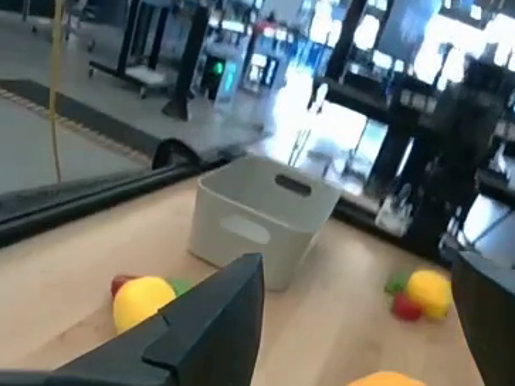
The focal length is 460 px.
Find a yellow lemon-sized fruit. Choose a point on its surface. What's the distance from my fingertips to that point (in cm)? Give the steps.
Where the fingertips would meet: at (357, 281), depth ≈ 11.0 cm
Yellow lemon-sized fruit: at (145, 294), depth ≈ 34.7 cm
Forward = object depth - fingertip depth = 34.7 - 11.0 = 23.7 cm
Right of the fingertips ≈ -13.8 cm
Down from the fingertips ≈ 5.2 cm
Total distance = √(forward² + right² + down²) = √(23.7² + (-13.8)² + 5.2²) = 27.9 cm
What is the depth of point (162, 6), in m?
4.29
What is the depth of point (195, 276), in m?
0.48
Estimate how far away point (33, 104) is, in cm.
321.0
